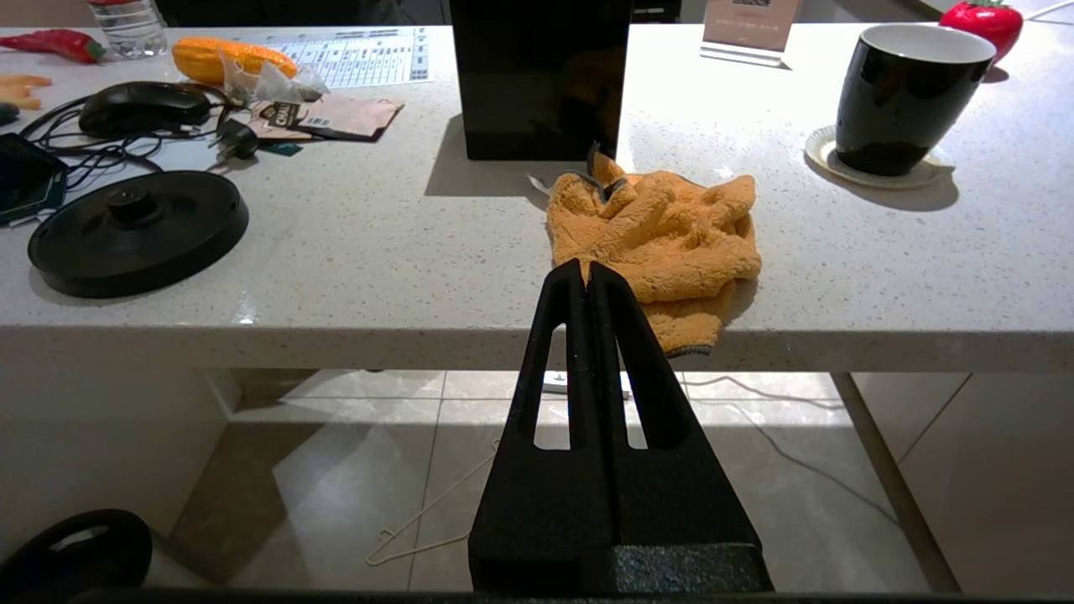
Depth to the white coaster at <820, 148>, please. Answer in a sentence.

The camera is 49cm from the white coaster at <820, 148>.

